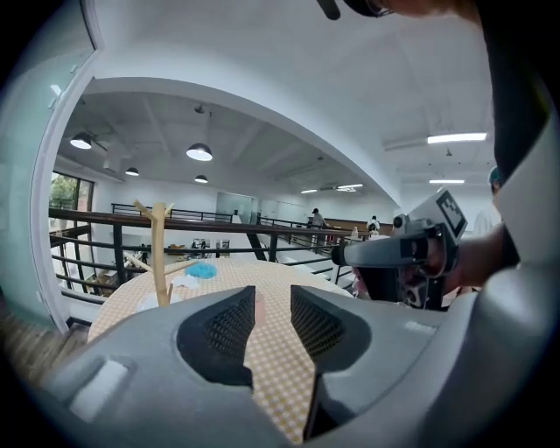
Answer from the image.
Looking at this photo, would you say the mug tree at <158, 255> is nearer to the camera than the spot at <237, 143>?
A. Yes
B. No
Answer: A
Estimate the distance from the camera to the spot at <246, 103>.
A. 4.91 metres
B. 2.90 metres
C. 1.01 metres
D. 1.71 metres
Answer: C
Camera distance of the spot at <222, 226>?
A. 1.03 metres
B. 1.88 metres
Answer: A
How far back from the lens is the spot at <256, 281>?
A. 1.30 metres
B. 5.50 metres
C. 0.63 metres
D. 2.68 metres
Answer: C
